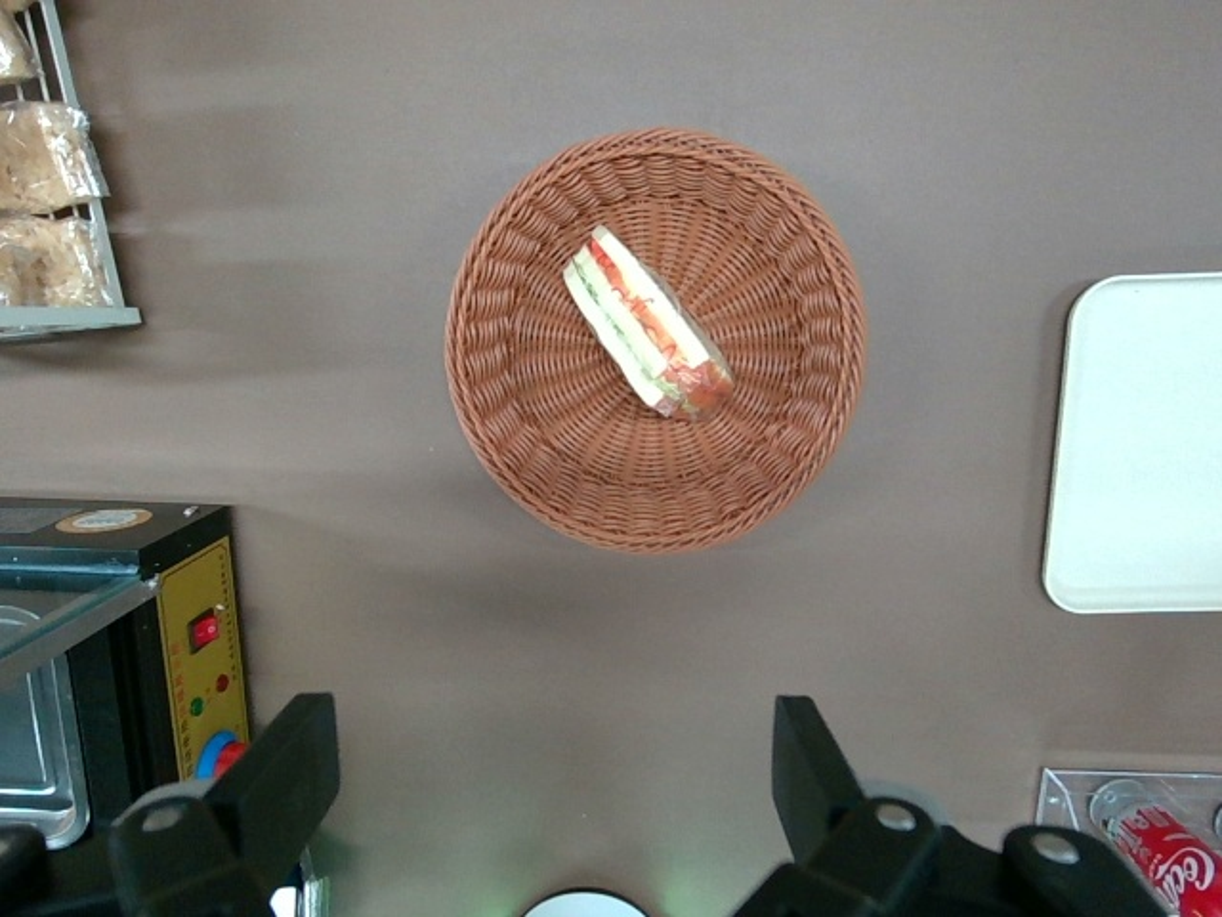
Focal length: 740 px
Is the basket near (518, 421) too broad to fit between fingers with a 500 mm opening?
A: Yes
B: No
B
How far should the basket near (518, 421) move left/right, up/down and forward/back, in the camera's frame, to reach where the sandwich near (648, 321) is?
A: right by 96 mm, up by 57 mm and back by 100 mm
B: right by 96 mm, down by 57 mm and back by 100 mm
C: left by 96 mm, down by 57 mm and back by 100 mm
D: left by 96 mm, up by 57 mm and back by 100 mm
A
